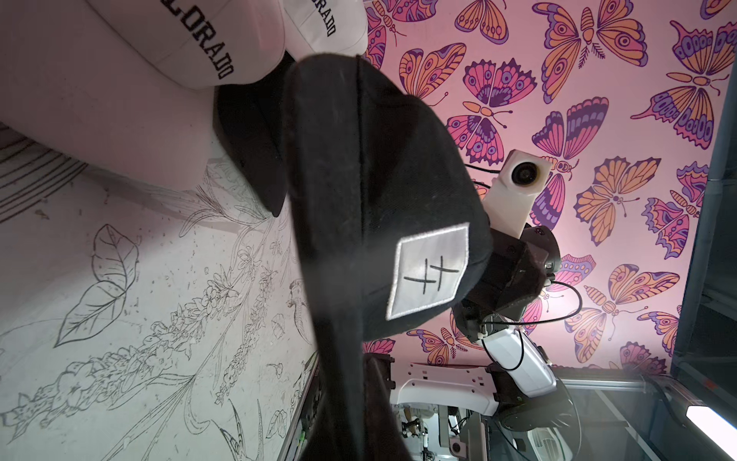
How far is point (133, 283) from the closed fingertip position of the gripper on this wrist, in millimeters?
173

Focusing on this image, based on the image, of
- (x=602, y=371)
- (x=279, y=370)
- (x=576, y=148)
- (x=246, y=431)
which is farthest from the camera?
(x=602, y=371)

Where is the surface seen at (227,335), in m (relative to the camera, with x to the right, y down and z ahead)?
(-0.133, 0.106, 0.266)

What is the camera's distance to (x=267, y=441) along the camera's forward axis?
336mm

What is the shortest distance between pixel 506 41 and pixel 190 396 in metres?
0.825

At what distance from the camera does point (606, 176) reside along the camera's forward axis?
640 mm

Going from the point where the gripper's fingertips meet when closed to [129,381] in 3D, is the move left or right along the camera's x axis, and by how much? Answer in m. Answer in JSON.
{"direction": "left", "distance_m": 0.149}

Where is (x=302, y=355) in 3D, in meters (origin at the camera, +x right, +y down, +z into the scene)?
(-0.096, 0.217, 0.461)

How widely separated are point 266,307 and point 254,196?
13.8 cm

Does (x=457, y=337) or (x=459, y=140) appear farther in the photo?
(x=457, y=337)

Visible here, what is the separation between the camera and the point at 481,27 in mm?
605

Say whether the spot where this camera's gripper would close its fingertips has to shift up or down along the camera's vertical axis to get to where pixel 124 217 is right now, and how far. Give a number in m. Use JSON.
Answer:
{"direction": "up", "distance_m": 0.056}

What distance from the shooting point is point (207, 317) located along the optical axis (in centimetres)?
24.2

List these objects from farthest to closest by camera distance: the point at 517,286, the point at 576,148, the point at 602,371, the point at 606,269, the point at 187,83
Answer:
the point at 602,371, the point at 606,269, the point at 576,148, the point at 517,286, the point at 187,83

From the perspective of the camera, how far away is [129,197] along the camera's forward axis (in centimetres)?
17.6

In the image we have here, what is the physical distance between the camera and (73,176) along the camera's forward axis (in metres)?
0.145

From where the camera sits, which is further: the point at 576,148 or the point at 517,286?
the point at 576,148

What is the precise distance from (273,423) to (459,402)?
1.115 ft

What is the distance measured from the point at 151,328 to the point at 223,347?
3.44 inches

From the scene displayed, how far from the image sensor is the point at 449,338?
80.0 centimetres

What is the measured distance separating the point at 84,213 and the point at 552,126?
83.1 centimetres

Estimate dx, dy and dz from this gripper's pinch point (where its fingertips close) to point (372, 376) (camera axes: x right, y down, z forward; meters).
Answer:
(0.005, -0.006, -0.013)

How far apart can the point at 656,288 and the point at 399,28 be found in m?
0.922

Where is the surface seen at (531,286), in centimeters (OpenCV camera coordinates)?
(13.8, 4.5, 20.2)

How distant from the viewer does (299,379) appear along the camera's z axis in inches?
17.44

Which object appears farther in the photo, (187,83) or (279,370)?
(279,370)

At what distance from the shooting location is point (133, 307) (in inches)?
6.90
